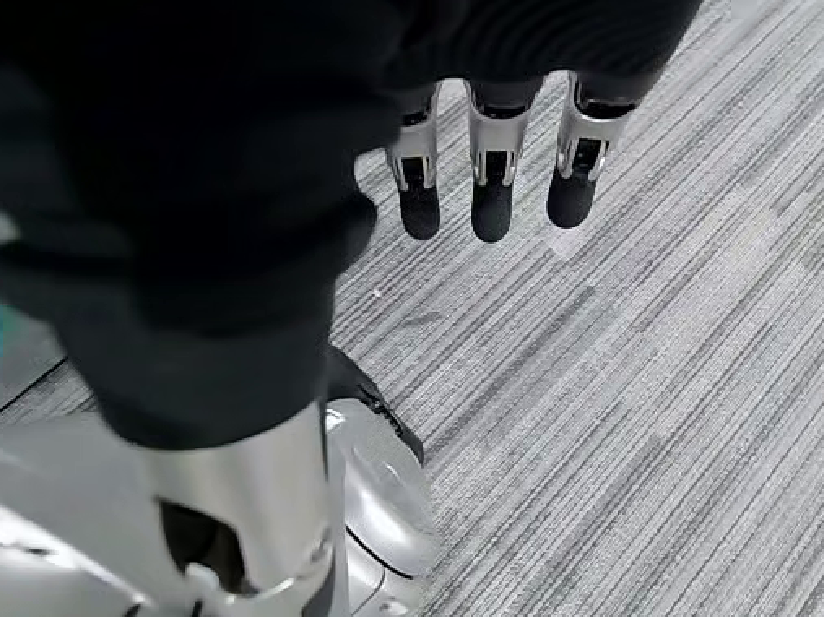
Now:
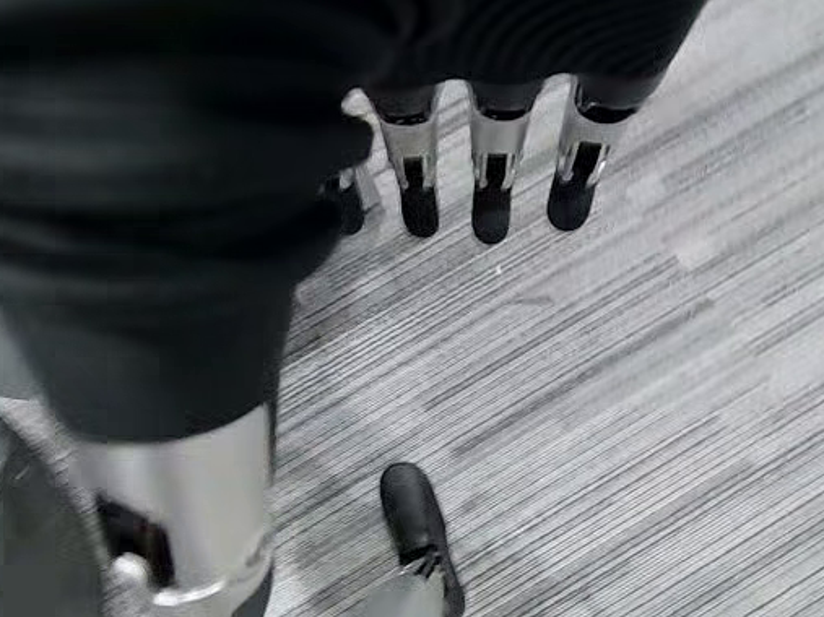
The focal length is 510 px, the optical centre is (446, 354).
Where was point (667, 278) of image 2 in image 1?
[548, 273]
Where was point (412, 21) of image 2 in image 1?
on the gripper
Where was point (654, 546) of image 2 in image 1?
[594, 546]
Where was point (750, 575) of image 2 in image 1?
[681, 546]
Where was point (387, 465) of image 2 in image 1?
hidden
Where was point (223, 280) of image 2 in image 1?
on the gripper
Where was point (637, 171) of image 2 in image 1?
hidden
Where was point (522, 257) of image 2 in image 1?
[400, 274]
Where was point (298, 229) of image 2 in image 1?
on the gripper
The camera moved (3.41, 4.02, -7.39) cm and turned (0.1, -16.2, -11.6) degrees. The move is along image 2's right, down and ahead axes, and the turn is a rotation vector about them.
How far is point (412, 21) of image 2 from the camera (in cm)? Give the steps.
In image 1: it moves with the camera, so can't triangulate
Depth ≈ 6.3 cm
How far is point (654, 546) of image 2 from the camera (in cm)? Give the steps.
In image 1: (594, 546)
Lens distortion: small
Corrected for the turn = (594, 546) rotated by (-0.1, 16.2, 11.6) degrees = (718, 616)
Parallax in y = 616 - 546 = 70 px
Pixels from centre = 616 - 354 = 262 px
Depth = (focal length × move down - pixels from centre × move ahead) / parallax = (510 × 4.02 - 262 × (-7.39)) / 70 = (2050.2 - (-1936.18)) / 70 = 3986.38 / 70 = 56.9 cm
